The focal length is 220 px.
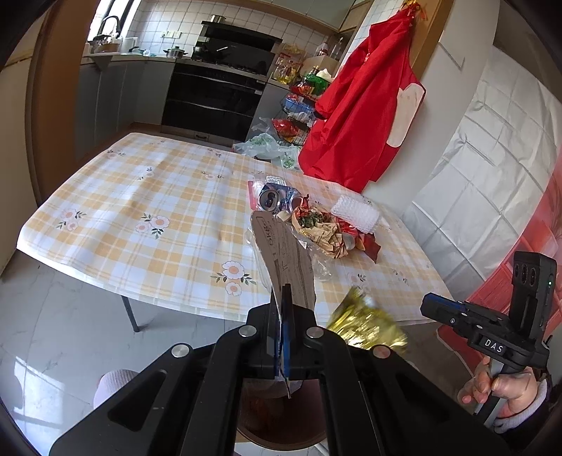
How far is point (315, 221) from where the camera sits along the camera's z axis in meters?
0.450

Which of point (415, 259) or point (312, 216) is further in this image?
point (415, 259)

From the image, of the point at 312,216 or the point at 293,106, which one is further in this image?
the point at 293,106

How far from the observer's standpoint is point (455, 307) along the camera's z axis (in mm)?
156

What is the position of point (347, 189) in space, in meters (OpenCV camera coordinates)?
(0.282, -0.179, 0.851)

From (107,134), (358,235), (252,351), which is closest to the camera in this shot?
(252,351)

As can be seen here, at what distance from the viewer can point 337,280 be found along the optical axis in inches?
17.17

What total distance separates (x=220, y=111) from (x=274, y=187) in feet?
5.708

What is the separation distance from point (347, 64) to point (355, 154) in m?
0.380

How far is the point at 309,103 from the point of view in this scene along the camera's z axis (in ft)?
4.354

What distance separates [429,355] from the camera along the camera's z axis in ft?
2.861

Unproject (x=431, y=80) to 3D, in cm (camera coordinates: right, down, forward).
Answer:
(60.8, -60.9, 53.3)

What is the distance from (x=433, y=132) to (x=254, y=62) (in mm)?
2013

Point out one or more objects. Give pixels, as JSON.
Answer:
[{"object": "printed cardboard packaging card", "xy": [284, 252]}]

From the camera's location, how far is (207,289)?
1.015ft

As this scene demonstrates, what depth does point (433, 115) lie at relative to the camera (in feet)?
2.100

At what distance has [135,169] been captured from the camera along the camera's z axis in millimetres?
450

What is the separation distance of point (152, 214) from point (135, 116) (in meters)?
2.035
